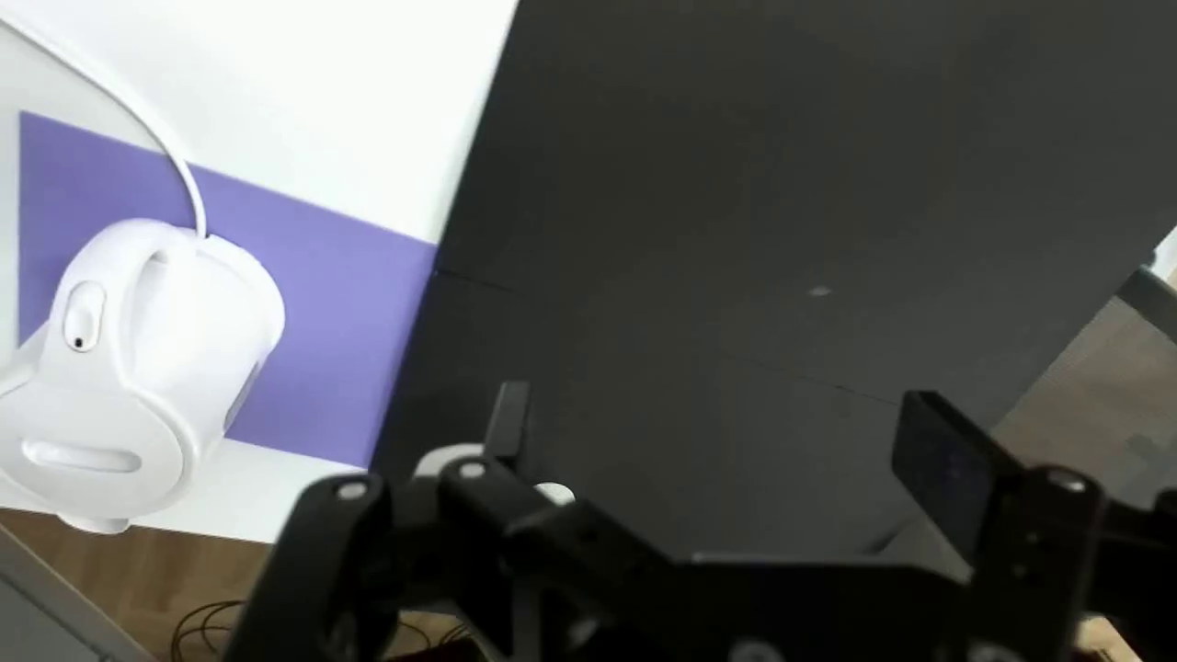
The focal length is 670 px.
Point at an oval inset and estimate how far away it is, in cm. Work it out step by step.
Pixel: (82, 316)
Endpoints: (78, 350), (88, 281)
Size in pixels = √((88 − 78)² + (350 − 281)²) = 70 px
Physical size ≈ 3.8 cm
Distance = focal length × physical size / size in pixels = 670 × 3.8 / 70 = 36.4 cm
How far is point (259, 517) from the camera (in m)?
0.696
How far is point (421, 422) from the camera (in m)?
0.643
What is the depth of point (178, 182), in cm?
50.1
